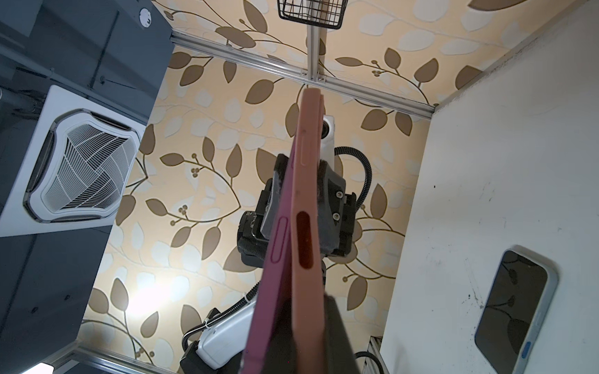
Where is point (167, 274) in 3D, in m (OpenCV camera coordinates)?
(-0.443, 0.272, 0.810)

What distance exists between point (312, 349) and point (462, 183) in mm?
547

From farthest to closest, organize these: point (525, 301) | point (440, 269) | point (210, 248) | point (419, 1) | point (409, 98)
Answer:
point (210, 248) → point (409, 98) → point (440, 269) → point (419, 1) → point (525, 301)

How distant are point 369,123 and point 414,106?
0.15 meters

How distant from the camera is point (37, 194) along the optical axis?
1.71 meters

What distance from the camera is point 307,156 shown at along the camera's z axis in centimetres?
11.0

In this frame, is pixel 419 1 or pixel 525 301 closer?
pixel 525 301

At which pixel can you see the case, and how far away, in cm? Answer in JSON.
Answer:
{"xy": [303, 226], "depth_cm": 9.2}

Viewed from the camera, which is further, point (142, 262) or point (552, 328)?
point (142, 262)

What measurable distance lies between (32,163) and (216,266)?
1.77 meters

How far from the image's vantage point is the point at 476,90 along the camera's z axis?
52.7 centimetres

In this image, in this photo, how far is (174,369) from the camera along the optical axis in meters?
0.79

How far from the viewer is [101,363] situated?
0.79 metres

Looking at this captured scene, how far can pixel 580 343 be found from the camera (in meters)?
0.24

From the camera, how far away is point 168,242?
0.82 m

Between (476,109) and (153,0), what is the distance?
3.071ft

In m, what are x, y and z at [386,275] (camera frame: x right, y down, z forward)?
(0.285, 0.267, 0.761)

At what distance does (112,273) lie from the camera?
2.686 ft
